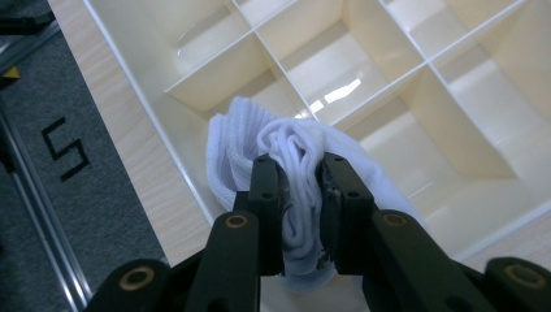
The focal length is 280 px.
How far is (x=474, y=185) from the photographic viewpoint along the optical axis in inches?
5.81

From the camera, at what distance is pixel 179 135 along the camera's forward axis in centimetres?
13.2

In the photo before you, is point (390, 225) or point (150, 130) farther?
point (150, 130)

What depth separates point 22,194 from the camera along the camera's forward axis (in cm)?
91.3

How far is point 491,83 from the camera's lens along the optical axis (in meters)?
0.170

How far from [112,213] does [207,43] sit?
2.787 ft

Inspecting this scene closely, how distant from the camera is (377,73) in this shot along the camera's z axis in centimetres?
18.0

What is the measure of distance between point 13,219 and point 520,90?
1274 millimetres

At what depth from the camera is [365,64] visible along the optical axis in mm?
181

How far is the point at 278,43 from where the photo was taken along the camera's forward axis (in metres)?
0.169

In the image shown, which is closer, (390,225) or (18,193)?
(390,225)

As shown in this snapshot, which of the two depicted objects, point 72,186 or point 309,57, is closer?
point 309,57

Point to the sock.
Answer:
(293, 147)

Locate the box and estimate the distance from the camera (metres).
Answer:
[416, 72], 0.136 metres

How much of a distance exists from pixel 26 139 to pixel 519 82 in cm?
123.3

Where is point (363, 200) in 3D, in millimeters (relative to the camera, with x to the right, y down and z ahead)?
(23, 12, 74)

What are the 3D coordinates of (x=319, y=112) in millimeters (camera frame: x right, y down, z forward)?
(28, -28, 183)

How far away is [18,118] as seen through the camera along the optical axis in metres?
0.938

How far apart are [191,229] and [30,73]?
112.7cm
